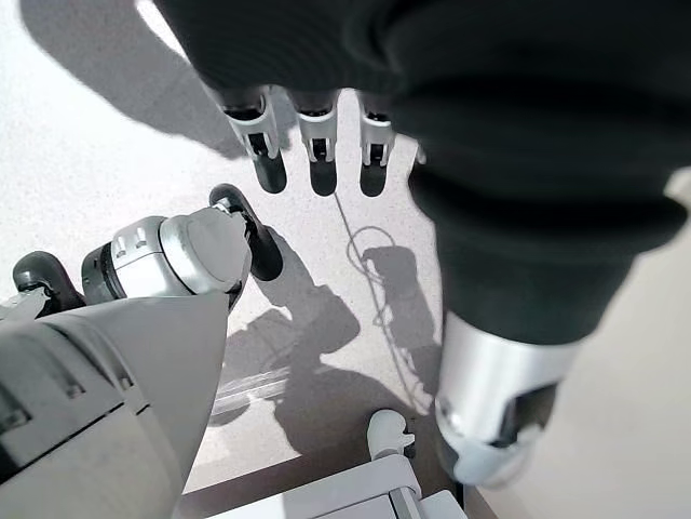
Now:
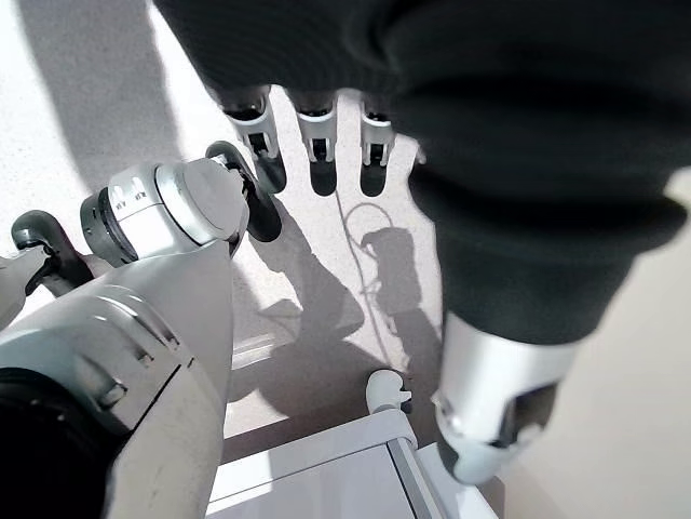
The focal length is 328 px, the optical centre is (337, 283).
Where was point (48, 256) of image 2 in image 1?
[48, 298]
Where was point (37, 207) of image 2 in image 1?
[40, 248]
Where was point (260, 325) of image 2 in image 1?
[258, 364]
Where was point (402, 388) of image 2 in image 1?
[405, 431]
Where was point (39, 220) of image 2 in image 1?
[41, 261]
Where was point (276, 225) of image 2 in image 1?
[278, 263]
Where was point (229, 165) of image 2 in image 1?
[232, 209]
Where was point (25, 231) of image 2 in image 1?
[26, 274]
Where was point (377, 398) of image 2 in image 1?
[379, 442]
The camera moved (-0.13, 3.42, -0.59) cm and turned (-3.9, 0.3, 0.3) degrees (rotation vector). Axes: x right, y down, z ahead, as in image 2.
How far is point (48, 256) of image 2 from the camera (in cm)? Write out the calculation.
In image 1: (48, 298)
Lens distortion: too large to triangulate
Depth ≈ 55.5 cm
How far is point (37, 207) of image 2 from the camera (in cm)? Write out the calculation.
In image 1: (40, 248)
Lens distortion: too large to triangulate
Depth ≈ 58.6 cm
